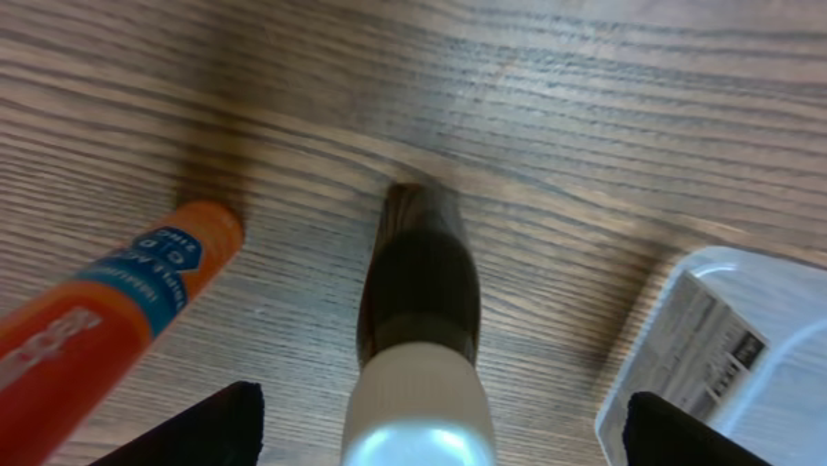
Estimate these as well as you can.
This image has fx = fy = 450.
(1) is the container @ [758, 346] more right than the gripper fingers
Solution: yep
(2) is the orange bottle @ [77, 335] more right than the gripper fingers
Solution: nope
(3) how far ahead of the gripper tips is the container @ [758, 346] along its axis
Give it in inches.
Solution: About 1.4 inches, forward only.
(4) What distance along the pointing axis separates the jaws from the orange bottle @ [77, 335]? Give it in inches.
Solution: Approximately 0.4 inches.
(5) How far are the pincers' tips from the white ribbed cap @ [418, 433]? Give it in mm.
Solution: 20 millimeters from the fingertips.
